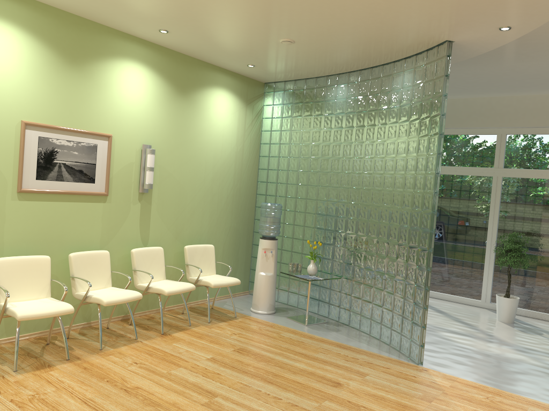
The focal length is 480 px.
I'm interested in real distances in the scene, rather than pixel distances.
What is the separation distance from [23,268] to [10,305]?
40cm

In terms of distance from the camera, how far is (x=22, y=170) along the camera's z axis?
461cm

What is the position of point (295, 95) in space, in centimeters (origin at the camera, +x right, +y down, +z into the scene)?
(31, -164, 707)

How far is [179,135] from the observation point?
20.3ft

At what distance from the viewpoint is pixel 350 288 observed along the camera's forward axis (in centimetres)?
620

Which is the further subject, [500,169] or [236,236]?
[500,169]

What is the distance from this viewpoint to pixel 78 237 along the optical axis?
203 inches

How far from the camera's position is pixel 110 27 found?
5244 millimetres

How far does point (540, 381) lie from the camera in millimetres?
4746

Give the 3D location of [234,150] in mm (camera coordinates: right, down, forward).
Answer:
(-591, -821, 7037)

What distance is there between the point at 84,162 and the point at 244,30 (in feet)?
7.29

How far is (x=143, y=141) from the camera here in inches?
226

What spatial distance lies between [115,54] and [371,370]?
4354 millimetres

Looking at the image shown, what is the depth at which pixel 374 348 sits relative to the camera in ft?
17.7

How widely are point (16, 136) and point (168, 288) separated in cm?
219

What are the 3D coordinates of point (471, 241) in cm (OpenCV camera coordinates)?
(335, 61, 809)

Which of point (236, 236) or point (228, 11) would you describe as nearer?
point (228, 11)

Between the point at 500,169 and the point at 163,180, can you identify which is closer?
the point at 163,180

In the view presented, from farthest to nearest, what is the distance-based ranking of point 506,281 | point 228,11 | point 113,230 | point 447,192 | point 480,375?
point 447,192 → point 506,281 → point 113,230 → point 480,375 → point 228,11

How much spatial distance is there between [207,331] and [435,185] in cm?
301

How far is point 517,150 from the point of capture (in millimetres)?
7695

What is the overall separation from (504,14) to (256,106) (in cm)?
399

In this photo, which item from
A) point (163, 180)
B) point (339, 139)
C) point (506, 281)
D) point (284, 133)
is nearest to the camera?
point (163, 180)
